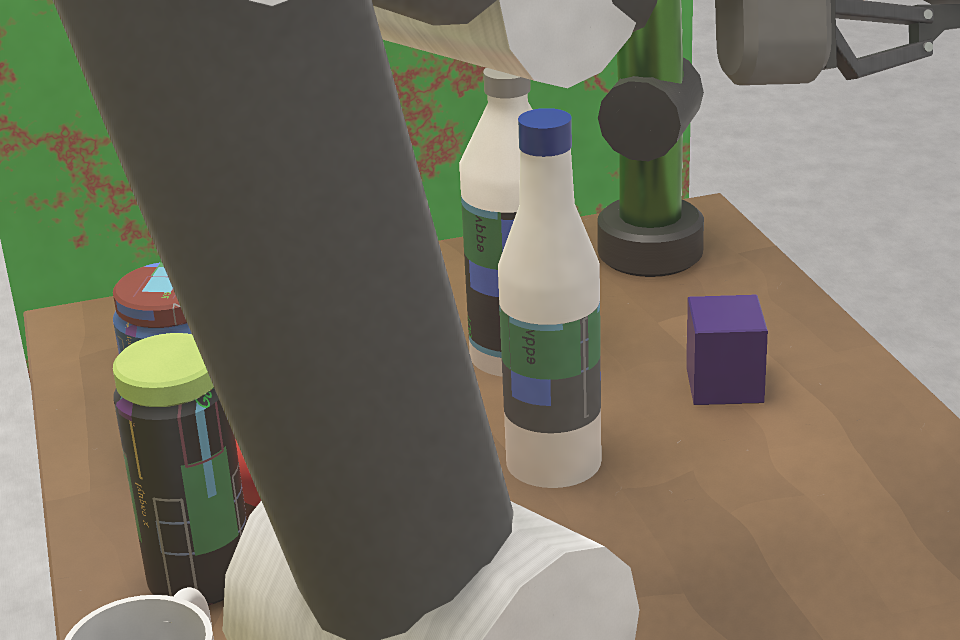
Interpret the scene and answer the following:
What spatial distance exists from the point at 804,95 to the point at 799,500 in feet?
9.969

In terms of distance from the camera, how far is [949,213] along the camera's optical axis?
10.754ft

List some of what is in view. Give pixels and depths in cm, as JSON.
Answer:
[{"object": "bottle", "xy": [550, 317], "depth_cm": 93.2}]

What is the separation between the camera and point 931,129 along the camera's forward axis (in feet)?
12.012

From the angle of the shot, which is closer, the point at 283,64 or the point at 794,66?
the point at 283,64

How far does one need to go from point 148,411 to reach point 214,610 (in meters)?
0.133

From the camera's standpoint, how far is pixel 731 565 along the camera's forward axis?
3.005 ft

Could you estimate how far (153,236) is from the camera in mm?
463

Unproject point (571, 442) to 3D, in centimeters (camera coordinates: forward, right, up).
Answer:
(97.6, 5.5, -7.4)

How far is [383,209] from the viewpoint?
0.447 meters

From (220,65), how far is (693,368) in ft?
2.277

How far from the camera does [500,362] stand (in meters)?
1.103

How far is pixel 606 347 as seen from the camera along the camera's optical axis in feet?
3.731

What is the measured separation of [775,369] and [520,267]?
0.257 meters

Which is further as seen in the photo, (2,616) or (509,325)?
(2,616)

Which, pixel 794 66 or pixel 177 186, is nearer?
pixel 177 186

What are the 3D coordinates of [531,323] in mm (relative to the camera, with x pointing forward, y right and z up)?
(937, 30, -2)

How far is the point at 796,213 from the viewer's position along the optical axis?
130.29 inches
